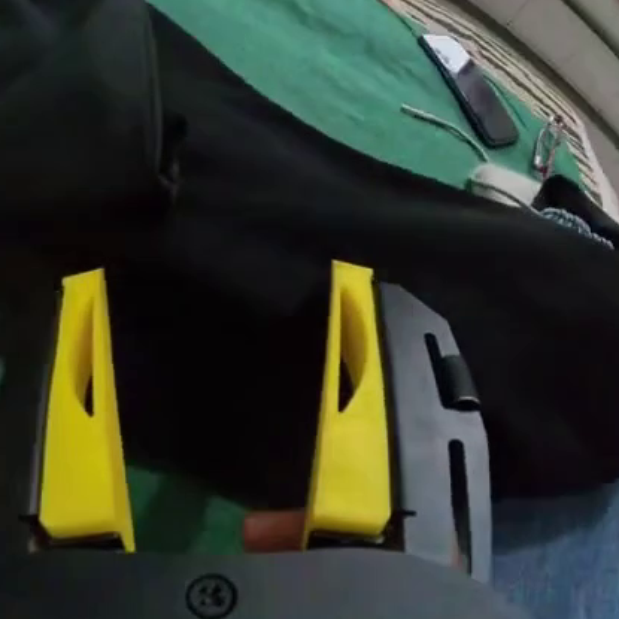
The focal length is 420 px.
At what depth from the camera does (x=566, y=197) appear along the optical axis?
1.101ft

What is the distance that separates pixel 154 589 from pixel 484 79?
0.65 meters

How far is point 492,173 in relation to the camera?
386mm

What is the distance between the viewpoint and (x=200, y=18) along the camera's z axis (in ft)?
1.11

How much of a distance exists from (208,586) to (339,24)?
540 mm

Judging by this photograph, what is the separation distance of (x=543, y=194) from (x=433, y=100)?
0.19 metres

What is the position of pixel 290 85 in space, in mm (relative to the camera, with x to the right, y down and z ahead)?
(-12, -204, 350)

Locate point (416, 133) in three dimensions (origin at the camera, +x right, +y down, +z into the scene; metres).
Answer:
(0.118, -0.180, 0.412)

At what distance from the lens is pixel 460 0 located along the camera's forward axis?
40.50 inches

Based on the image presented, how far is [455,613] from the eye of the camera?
4.8 centimetres

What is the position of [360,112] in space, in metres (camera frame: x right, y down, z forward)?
(0.055, -0.189, 0.381)

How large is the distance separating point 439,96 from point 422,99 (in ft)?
0.13

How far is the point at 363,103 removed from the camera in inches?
15.36

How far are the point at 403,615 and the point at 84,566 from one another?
4.3 centimetres

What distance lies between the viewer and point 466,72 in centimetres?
50.3

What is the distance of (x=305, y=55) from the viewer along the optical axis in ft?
1.25

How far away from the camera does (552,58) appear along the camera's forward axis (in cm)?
109.1

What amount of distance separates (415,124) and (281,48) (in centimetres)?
16.1
